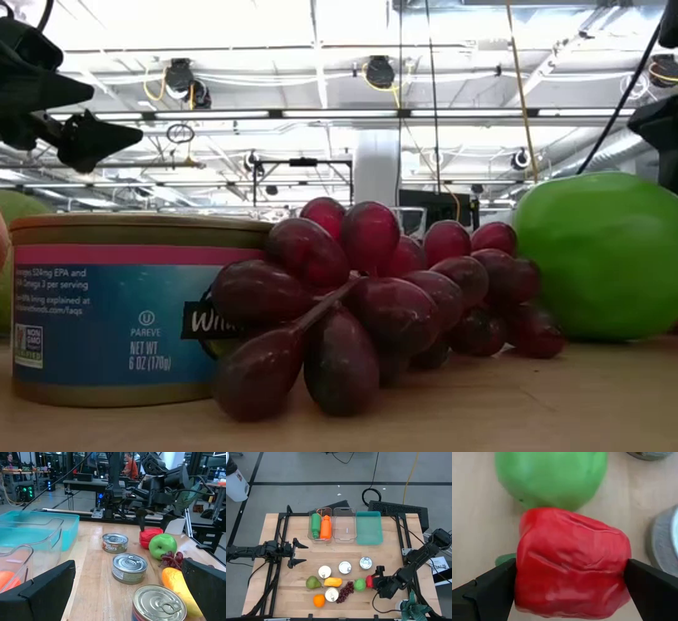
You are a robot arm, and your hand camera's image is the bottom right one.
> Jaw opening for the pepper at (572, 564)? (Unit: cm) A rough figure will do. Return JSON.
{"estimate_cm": 6}
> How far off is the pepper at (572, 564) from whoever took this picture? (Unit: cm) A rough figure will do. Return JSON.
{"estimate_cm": 9}
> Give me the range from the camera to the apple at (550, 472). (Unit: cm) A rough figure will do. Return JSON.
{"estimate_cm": 11}
